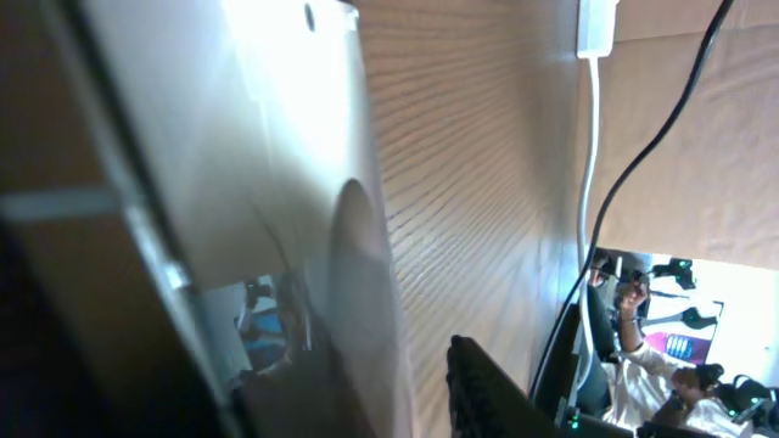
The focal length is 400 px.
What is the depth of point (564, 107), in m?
0.36
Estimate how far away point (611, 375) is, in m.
1.77
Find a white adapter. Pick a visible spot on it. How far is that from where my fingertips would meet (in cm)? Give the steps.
Where the fingertips would meet: at (388, 359), depth ≈ 9.5 cm
White adapter: at (593, 49), depth ≈ 36.0 cm
Ahead = object depth − fingertip depth = 36.0 − 9.5 = 26.5 cm
Right of the fingertips ≈ 18.5 cm
Down from the fingertips ≈ -19.0 cm
Total distance = √(ahead² + right² + down²) = √(26.5² + 18.5² + (-19.0)²) = 37.5 cm
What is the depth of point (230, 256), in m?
0.07
